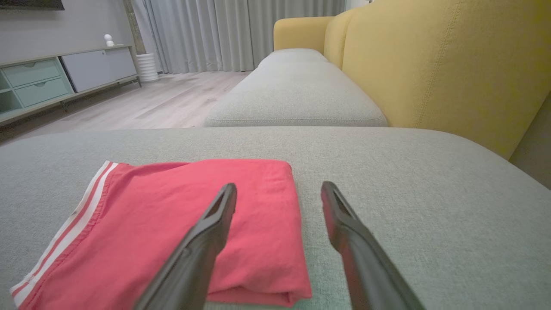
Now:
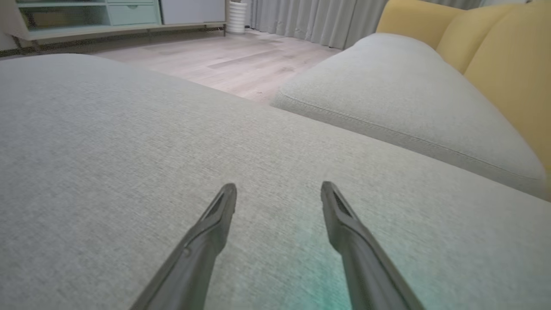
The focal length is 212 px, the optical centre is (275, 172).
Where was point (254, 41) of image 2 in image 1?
[172, 84]
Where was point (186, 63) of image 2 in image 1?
[113, 121]
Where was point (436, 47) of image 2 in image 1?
[323, 51]
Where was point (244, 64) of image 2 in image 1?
[169, 106]
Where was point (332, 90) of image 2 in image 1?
[242, 106]
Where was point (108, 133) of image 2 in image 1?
[117, 161]
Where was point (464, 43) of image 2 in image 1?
[336, 44]
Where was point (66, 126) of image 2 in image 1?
[89, 166]
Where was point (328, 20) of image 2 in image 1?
[233, 50]
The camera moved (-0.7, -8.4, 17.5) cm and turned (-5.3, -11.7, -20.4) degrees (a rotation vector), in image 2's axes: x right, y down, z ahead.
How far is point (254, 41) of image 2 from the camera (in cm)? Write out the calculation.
In image 1: (172, 84)
Lens distortion: small
With the camera's turn undone = (172, 84) rotated by (5.3, 11.7, 20.4) degrees = (256, 43)
Disparity in x = 256 - 254 = 2 px, too small to triangulate
Estimated depth: about 267.0 cm
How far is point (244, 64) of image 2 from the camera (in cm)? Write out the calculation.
In image 1: (169, 106)
Lens distortion: small
With the camera's turn undone = (169, 106) rotated by (5.3, 11.7, 20.4) degrees = (246, 64)
Disparity in x = 246 - 244 = 2 px, too small to triangulate
Estimated depth: about 178.9 cm
